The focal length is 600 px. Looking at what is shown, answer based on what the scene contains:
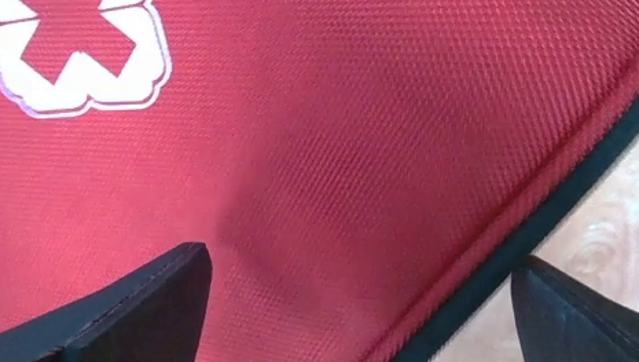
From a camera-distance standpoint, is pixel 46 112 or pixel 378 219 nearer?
pixel 378 219

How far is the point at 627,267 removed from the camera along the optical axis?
0.684ft

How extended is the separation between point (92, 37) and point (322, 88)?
6.7 cm

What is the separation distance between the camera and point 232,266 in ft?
0.53

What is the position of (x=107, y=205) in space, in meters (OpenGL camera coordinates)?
(-0.059, -0.007, -0.172)

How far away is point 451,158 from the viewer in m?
0.13

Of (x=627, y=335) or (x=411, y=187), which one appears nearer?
(x=627, y=335)

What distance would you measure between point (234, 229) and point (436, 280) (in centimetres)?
5.5

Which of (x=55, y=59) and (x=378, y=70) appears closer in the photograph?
(x=378, y=70)

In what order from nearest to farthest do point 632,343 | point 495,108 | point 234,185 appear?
point 632,343 < point 495,108 < point 234,185

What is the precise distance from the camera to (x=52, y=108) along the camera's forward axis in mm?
172

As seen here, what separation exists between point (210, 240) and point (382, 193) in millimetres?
50

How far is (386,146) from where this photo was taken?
139mm

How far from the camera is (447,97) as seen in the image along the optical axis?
5.13 inches

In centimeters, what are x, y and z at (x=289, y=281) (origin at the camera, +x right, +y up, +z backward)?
(-0.8, -2.6, -15.6)

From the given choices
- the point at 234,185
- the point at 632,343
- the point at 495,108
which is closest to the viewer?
the point at 632,343

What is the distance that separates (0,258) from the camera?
190 mm

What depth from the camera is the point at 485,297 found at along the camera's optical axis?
136 mm

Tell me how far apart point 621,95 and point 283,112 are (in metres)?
0.08

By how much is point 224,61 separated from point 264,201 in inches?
1.44

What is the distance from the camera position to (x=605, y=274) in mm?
212

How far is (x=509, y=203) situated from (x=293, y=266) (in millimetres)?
58

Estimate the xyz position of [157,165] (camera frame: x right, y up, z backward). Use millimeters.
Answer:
(-43, 4, -164)
